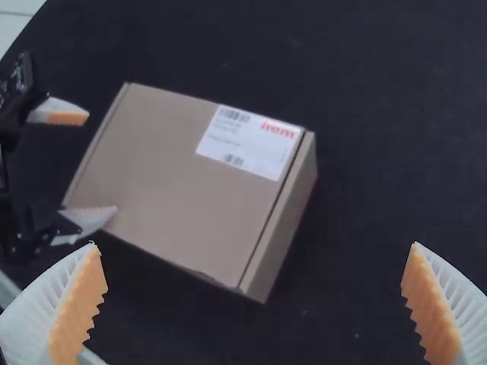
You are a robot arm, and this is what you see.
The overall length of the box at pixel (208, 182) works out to 19.0 centimetres.
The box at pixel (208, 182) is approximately 12.6 centimetres in width.
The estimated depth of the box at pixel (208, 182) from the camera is 30.1 centimetres.
